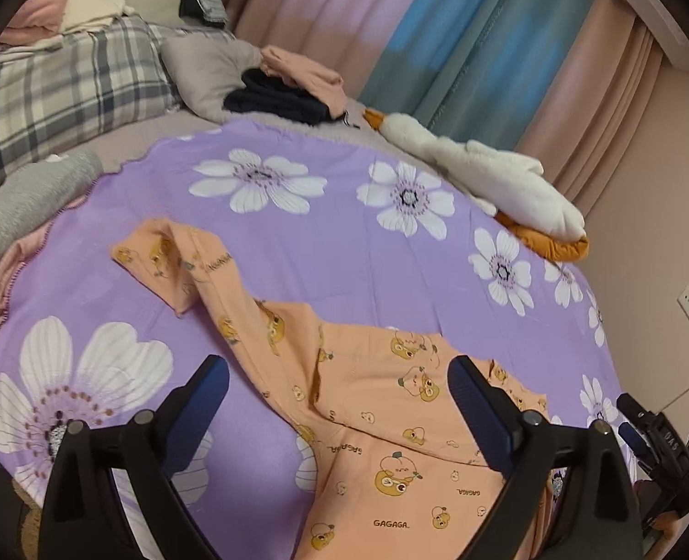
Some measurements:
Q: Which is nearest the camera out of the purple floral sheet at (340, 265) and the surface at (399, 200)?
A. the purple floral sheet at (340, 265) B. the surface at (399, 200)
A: A. the purple floral sheet at (340, 265)
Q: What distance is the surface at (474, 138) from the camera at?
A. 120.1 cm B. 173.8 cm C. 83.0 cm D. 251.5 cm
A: A. 120.1 cm
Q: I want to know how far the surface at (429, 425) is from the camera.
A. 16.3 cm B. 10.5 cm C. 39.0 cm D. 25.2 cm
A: D. 25.2 cm
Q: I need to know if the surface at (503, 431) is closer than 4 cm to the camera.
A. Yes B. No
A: B. No
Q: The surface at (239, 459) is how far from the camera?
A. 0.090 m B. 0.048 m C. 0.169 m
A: C. 0.169 m
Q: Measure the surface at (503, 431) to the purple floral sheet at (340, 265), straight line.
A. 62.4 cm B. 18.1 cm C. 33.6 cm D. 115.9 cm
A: C. 33.6 cm
